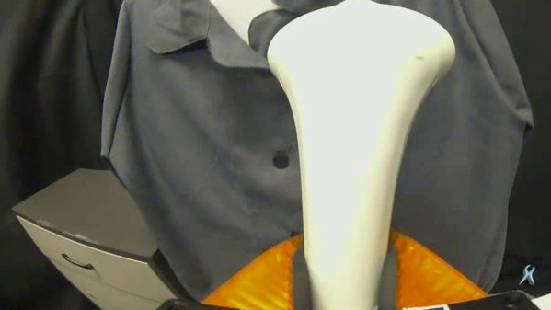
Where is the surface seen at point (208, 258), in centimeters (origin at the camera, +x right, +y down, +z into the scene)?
(-9.1, 15.2, 36.0)

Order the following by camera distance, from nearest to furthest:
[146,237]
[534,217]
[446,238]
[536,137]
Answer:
[446,238]
[146,237]
[536,137]
[534,217]

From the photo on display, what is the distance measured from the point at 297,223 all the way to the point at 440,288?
8.71 inches

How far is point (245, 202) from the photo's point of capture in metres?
0.316

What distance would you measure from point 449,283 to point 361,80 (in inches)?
3.73

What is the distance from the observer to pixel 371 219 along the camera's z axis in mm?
109

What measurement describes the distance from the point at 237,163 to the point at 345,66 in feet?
0.660

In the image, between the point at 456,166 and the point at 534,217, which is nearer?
the point at 456,166

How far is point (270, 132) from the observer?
10.88 inches

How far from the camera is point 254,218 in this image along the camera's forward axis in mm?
319

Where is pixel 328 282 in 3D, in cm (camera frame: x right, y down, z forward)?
(1.7, 5.6, 10.4)

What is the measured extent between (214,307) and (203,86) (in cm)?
24.9

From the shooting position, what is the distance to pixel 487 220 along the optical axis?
0.229 m

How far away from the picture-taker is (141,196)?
32.1cm

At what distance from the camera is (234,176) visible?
0.307 metres

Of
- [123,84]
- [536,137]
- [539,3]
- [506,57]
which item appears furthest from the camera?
[536,137]

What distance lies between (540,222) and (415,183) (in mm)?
1142

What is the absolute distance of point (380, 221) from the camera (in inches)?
4.35

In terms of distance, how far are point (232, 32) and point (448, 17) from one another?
0.196m

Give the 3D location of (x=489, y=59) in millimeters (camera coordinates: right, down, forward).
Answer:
(173, -86, 188)

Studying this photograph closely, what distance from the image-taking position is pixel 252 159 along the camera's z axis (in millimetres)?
291

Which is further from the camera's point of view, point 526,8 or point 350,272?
point 526,8

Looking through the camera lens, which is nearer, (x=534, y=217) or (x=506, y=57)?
(x=506, y=57)
